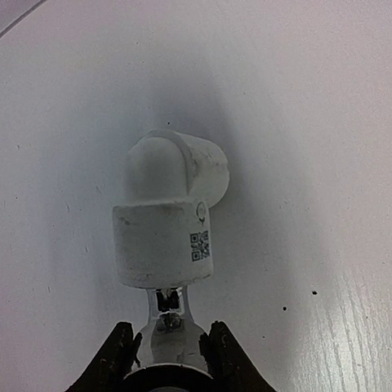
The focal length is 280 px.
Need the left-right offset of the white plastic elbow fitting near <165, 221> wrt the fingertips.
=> left by 0.3 cm
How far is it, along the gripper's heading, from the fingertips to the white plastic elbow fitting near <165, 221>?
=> 0.9 cm
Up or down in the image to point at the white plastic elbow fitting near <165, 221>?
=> up
